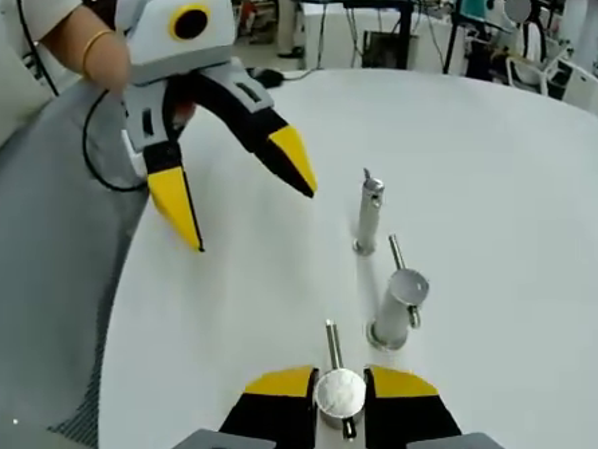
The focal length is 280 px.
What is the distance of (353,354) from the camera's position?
0.161 m

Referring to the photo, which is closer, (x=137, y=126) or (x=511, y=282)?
(x=137, y=126)

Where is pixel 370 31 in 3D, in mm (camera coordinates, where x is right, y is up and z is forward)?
(436, 1331, 1571)

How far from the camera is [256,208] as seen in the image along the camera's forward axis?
25.6 cm

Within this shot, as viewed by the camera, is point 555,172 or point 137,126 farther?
point 555,172

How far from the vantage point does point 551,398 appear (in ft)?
0.357

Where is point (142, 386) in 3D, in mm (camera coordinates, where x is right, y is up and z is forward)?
(-113, -108, 152)

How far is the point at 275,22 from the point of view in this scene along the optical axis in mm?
3517

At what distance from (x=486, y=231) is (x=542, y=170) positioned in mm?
190

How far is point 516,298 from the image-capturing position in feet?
0.553

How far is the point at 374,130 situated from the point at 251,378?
30.7cm

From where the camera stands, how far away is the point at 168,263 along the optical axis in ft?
0.729

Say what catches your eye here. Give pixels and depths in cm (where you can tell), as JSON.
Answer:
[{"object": "white table", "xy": [522, 253], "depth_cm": 19.5}, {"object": "cotter pin", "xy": [331, 343]}]

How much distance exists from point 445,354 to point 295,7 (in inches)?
147.38

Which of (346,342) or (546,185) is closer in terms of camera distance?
(346,342)

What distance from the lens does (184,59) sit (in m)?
0.161

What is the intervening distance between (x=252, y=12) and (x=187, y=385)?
4856 millimetres

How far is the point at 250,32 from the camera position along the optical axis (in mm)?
3827
